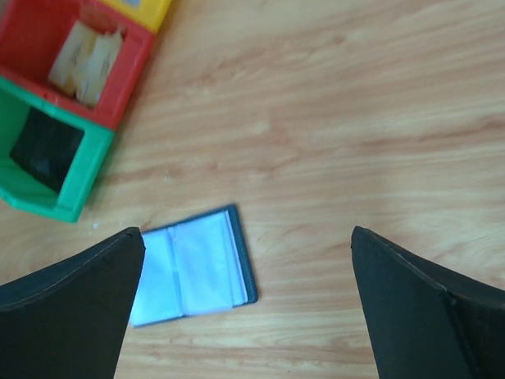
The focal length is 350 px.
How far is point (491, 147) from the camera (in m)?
0.295
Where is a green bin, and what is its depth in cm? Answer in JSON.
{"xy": [0, 102], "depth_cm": 45.0}
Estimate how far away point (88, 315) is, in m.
0.099
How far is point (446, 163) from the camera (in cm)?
30.7
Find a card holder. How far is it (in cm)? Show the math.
Position in the image: (197, 278)
Endpoints: (173, 224), (196, 314)
Apparent span = √((196 − 173)² + (314 − 224)²) = 93 px
Actual span ≈ 9.8 cm
Depth = focal length × actual span ÷ apparent span = 350 × 9.8 ÷ 93 = 36.9 cm
